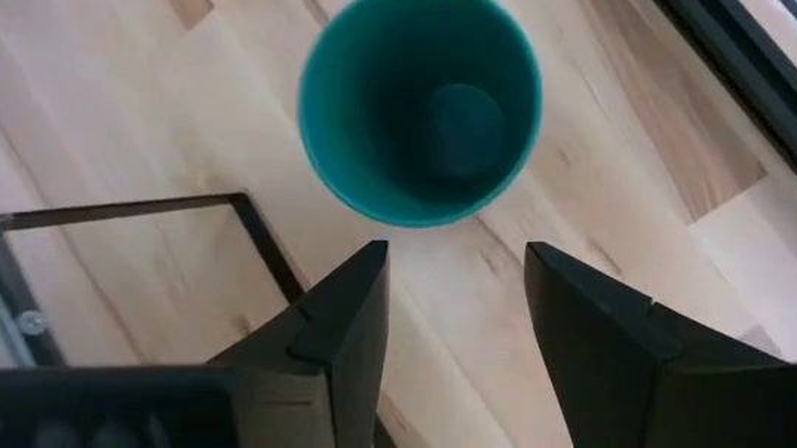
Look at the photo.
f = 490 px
how much do i slide the jaws over and up or down so they're lined up on the dark green tapered cup located at [420, 107]
(in inches) Leave out the unit. Positive means right and up. Answer: (-0.5, +0.0)
Going 15 inches along the direction the fingers point: short of the dark green tapered cup located at [420, 107] still? Return a boolean. Answer: false
